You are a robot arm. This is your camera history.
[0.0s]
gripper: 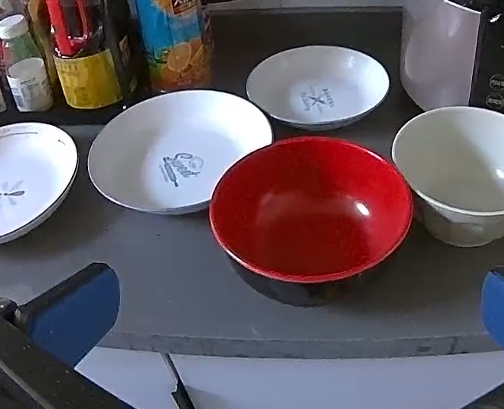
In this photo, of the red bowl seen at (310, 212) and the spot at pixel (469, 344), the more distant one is the red bowl seen at (310, 212).
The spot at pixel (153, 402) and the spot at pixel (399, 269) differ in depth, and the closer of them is the spot at pixel (399, 269).
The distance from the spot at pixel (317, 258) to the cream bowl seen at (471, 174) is nineteen centimetres.
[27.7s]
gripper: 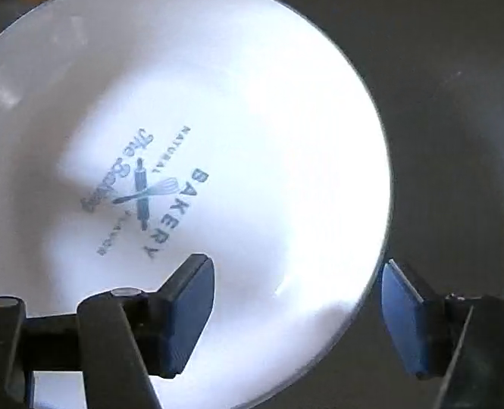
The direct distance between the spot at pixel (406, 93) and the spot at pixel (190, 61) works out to ten centimetres.
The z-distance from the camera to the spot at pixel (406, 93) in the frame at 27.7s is twenty-four centimetres.
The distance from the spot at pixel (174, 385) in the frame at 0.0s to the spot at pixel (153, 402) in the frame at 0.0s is six centimetres.
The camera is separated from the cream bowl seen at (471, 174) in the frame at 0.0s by fifty-six centimetres.
